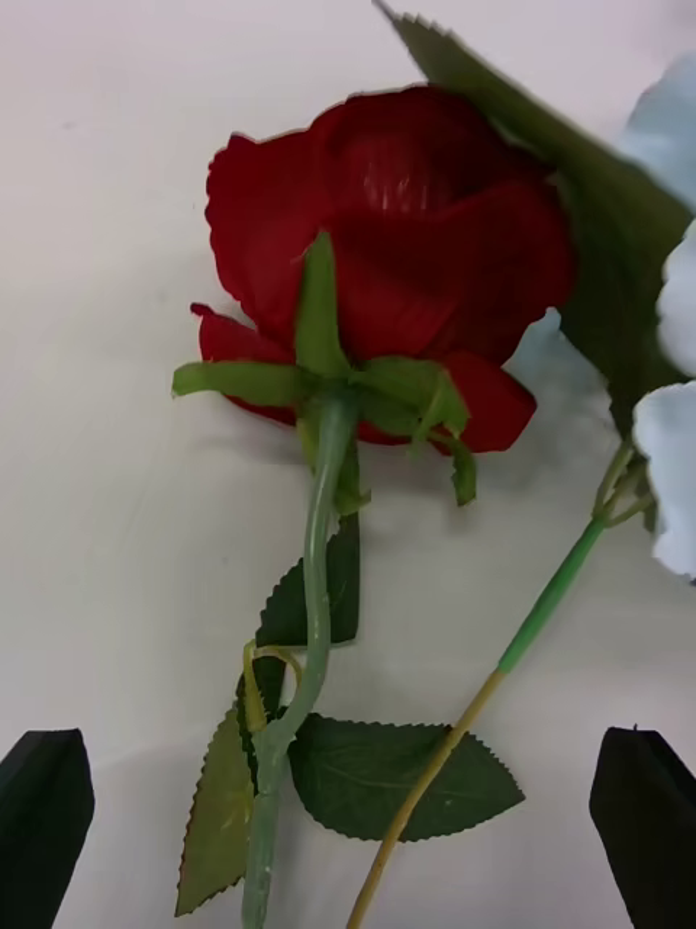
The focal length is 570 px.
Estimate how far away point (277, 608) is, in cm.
14.8
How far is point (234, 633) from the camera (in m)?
0.152
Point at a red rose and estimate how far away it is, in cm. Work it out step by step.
Pixel: (427, 224)
Endpoints: (349, 354), (439, 90)
Apparent size = sqrt((439 - 349)^2 + (354 - 90)^2) = 279 px
Physical size: about 5.5 cm
Depth = focal length * physical size / apparent size = 570 * 5.5 / 279 = 11.2 cm
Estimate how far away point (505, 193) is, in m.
0.105
